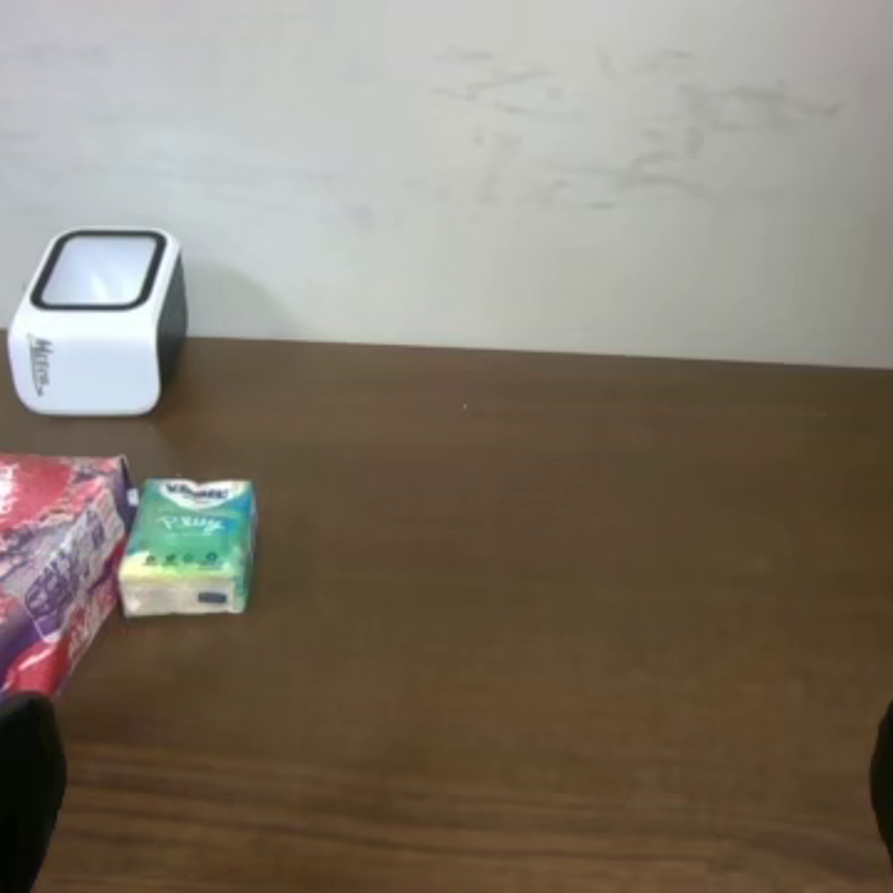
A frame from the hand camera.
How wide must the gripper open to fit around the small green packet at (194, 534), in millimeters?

52 millimeters.

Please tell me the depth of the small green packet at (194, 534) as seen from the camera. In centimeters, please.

36.0 centimeters.

